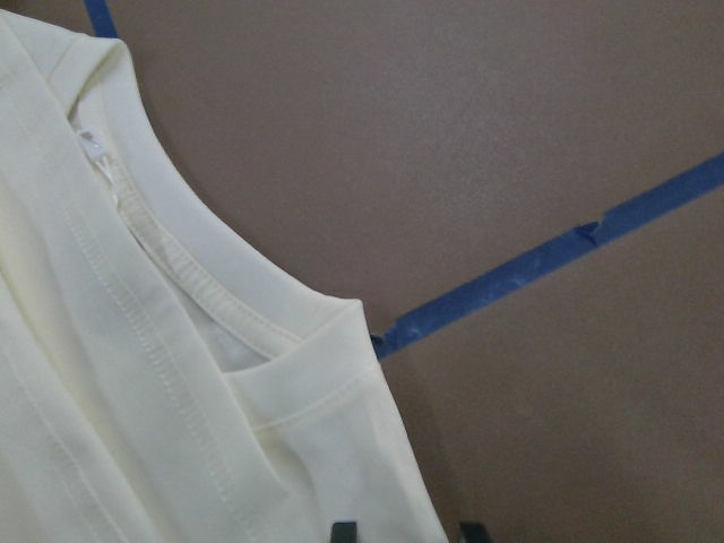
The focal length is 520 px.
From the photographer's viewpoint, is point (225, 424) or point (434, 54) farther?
point (434, 54)

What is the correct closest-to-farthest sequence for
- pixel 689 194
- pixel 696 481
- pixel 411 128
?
pixel 696 481 < pixel 689 194 < pixel 411 128

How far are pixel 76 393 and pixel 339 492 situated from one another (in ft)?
0.339

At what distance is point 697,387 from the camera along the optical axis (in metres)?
0.155

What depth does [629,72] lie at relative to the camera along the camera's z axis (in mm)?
194

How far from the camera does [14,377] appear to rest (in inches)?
7.67

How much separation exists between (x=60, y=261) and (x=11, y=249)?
1.00 inches

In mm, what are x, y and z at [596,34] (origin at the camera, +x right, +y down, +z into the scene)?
(90, -91, 202)

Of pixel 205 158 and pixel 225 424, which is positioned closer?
pixel 225 424

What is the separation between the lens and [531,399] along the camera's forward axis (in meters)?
0.162

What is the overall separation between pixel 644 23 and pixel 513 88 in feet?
0.185

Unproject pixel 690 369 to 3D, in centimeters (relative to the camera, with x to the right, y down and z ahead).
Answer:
(9.8, 3.0, 15.7)

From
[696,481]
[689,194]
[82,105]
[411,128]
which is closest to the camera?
[696,481]

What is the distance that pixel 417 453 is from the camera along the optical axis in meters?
0.163

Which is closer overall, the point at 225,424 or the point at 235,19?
the point at 225,424

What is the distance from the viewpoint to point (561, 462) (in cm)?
15.6

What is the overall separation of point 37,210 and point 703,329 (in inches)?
9.94

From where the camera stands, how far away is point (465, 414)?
0.165 m

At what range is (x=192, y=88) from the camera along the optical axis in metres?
0.228

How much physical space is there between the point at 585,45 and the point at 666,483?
15.6 cm

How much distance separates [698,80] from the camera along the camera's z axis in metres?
0.188

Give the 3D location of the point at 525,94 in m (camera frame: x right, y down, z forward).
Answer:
(0.062, -0.067, 0.199)
